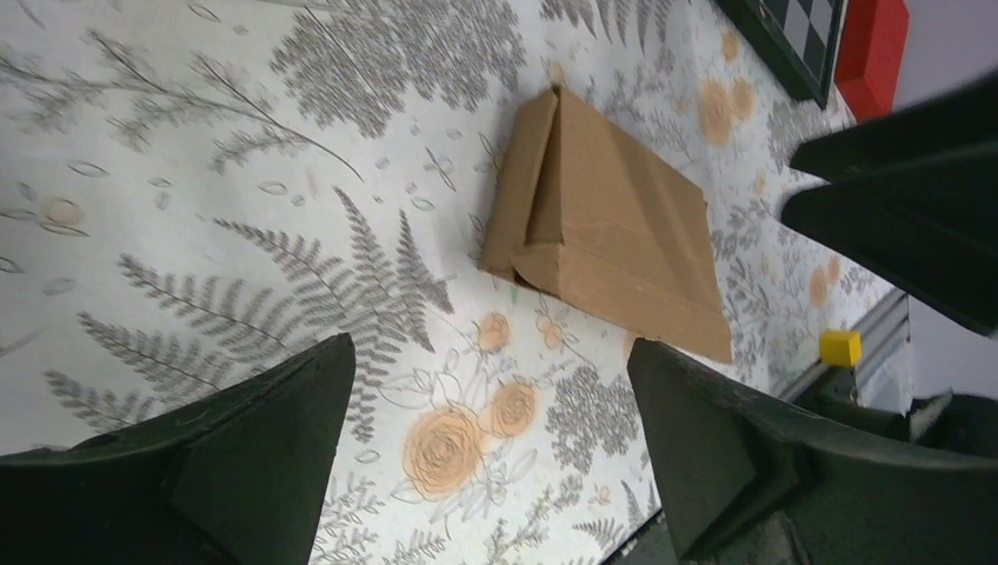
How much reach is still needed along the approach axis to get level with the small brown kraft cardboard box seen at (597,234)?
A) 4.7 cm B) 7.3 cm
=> B
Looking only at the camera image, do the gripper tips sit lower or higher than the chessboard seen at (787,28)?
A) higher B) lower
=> B
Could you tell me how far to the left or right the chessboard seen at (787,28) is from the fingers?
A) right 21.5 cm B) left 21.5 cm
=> A
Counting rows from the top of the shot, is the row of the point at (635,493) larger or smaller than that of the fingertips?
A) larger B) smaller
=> A
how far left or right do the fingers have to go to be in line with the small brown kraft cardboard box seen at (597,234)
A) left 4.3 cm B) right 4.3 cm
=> B
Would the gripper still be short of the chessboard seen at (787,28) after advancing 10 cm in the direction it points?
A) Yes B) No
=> A
